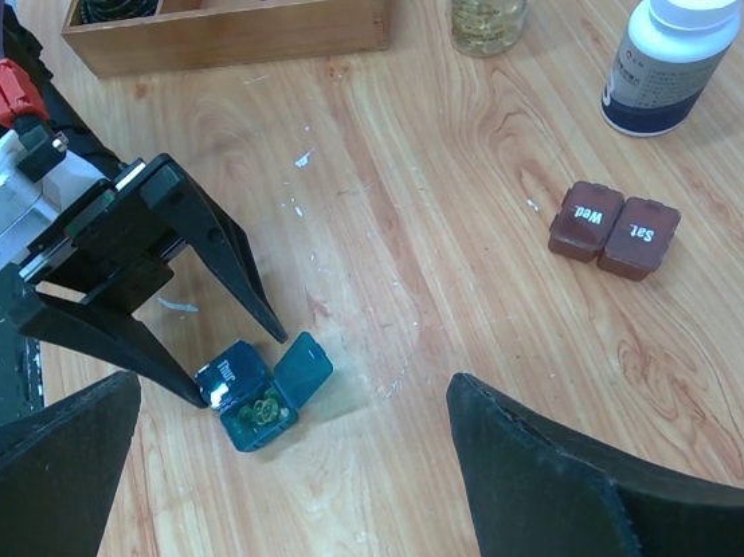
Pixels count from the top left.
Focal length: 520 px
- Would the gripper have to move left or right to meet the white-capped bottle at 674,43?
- Right
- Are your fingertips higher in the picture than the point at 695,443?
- Yes
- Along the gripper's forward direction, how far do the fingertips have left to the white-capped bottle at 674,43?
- About 19.5 cm
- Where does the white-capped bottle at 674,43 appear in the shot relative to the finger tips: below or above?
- Above
